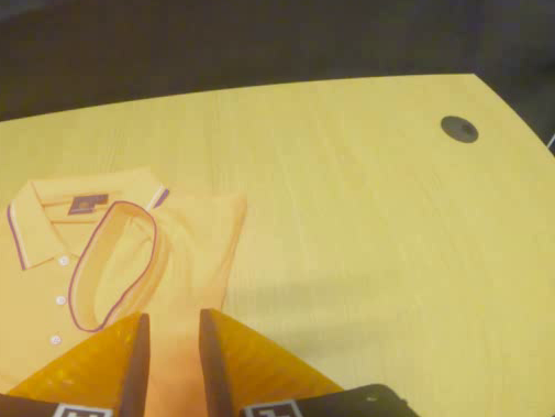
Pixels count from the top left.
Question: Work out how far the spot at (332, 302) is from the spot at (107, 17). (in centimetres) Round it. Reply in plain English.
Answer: A straight line from the spot at (332, 302) to the spot at (107, 17) would be 48 cm long.

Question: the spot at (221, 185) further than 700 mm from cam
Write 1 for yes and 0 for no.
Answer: 0

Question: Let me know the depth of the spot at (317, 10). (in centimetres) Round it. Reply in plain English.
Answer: In this image, the depth of the spot at (317, 10) is roughly 46 cm.

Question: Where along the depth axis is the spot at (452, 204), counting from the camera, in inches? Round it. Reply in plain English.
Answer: The spot at (452, 204) lies at roughly 14 in from the camera.

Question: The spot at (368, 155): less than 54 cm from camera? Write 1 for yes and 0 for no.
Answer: 1

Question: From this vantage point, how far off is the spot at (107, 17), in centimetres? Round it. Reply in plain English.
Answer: The camera is separated from the spot at (107, 17) by 38 cm.

